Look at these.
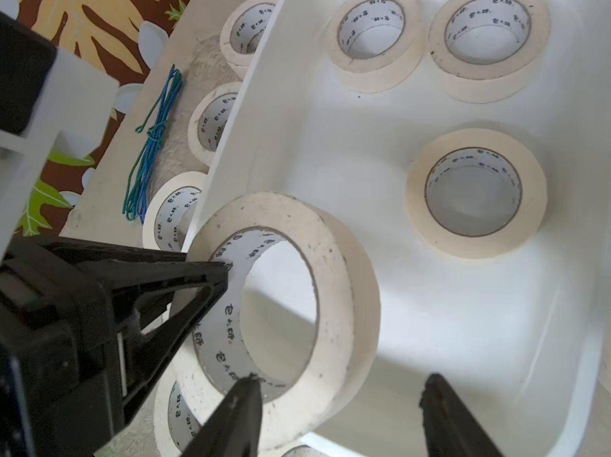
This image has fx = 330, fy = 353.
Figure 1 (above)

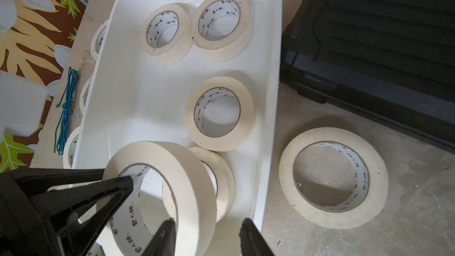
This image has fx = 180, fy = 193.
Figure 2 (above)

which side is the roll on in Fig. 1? right
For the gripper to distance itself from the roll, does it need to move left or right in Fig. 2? left
